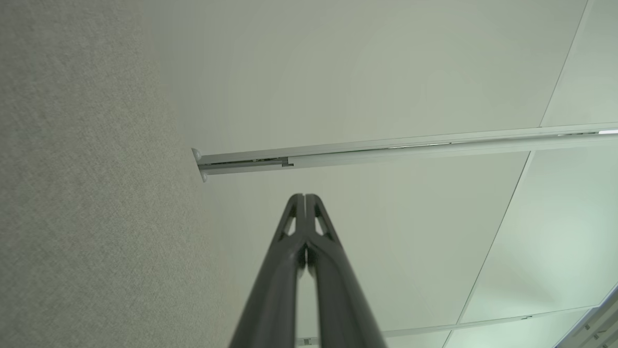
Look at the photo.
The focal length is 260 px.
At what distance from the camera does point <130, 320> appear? It's 22.0 cm away.
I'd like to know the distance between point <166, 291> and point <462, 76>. I get 64.5 cm.
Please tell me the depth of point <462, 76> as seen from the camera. It's roughly 53.3 cm from the lens.
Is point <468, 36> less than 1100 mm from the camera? yes
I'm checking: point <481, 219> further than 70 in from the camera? no
